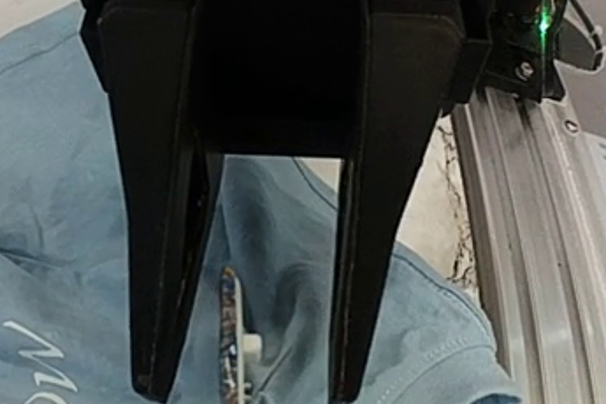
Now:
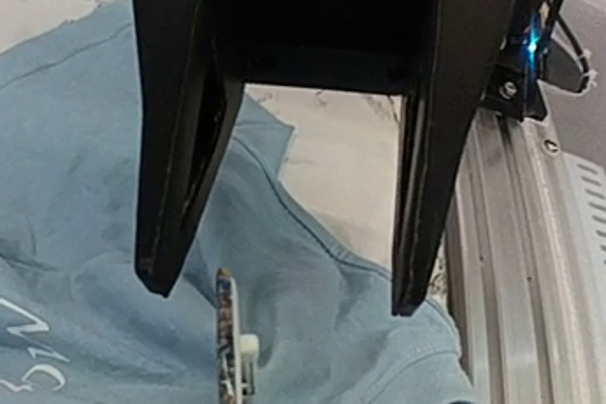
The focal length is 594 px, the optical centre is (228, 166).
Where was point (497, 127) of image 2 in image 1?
[516, 109]
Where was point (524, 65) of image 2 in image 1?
[539, 45]
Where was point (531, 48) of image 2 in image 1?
[543, 27]
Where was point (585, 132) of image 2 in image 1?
[603, 110]
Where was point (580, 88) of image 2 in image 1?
[594, 66]
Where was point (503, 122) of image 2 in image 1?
[521, 103]
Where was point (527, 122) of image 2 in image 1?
[546, 102]
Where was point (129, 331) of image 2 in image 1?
hidden
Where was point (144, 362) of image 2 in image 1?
hidden
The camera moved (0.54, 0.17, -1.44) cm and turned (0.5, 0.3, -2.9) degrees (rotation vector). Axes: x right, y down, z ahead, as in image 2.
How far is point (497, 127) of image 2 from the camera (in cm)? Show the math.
Same point in image 1: (516, 109)
Lens distortion: too large to triangulate
Depth by eye ~ 34.6 cm
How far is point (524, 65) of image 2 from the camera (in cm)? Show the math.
Same point in image 1: (539, 45)
Lens distortion: too large to triangulate
Depth by eye ~ 37.9 cm
